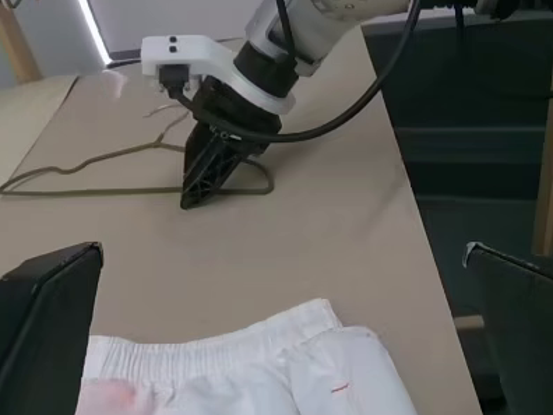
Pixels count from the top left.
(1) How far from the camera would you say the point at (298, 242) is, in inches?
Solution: 14.4 in or so.
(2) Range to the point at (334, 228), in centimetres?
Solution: 37.0 cm.
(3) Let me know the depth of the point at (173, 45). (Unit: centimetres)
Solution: The camera is 38.8 cm from the point at (173, 45).
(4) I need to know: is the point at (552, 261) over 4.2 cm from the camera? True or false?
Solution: True.
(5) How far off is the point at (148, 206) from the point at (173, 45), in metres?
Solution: roughly 0.126 m
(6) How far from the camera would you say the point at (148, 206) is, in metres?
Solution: It's 0.435 m away.
